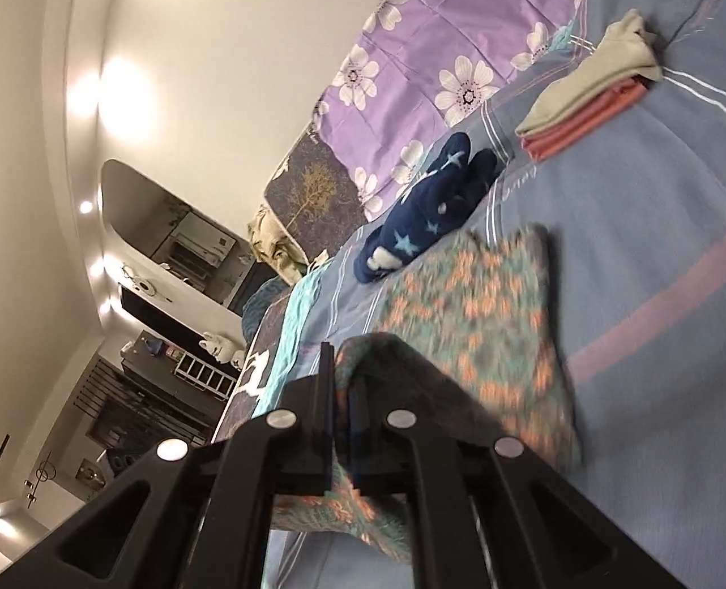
Prompt: How far apart are the point at x=231, y=326 and the point at x=204, y=370 in real space, point to point? Answer in m.
Response: 1.37m

Prompt: How far into the scene is the point at x=242, y=68, counting from the camera? Answer in m.
Response: 1.27m

Prompt: For this photo, is the point at x=204, y=370 or the point at x=231, y=326 closer to the camera?
Response: the point at x=231, y=326

Prompt: Check whether the distance from the camera to the point at x=193, y=78 exceeds 0.6m.
Response: yep

Prompt: The point at x=150, y=168 — depth? Answer in m.
Response: 1.89m

Prompt: How far is it from the point at x=242, y=68 over to the point at x=561, y=239? Answer in m.
Response: 1.56m

